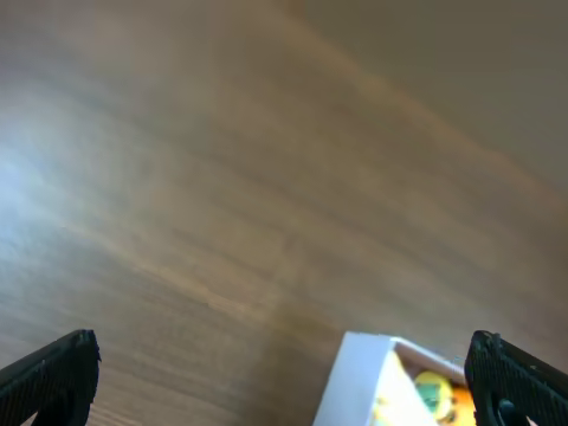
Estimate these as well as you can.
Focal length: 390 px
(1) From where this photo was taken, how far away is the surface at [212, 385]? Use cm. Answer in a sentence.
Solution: The range from the camera to the surface at [212, 385] is 36.6 centimeters.
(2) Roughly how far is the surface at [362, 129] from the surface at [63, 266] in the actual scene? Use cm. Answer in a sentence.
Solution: The real-world distance between the surface at [362, 129] and the surface at [63, 266] is approximately 37.9 centimeters.
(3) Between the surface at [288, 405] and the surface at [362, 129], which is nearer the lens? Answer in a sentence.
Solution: In the comparison between the surface at [362, 129] and the surface at [288, 405], the closer to the camera is the surface at [288, 405].
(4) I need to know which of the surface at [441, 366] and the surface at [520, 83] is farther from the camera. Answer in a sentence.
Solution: When the surface at [441, 366] and the surface at [520, 83] are compared by camera distance, the farther is the surface at [520, 83].
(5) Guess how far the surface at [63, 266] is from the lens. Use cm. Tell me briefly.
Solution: The surface at [63, 266] sits 34.8 centimeters from the camera.
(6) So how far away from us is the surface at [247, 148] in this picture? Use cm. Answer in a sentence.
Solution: Measured from the camera, the surface at [247, 148] is 44.3 centimeters away.
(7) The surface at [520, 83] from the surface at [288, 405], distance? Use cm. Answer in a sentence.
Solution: The Euclidean distance from the surface at [520, 83] to the surface at [288, 405] measures 46.8 centimeters.
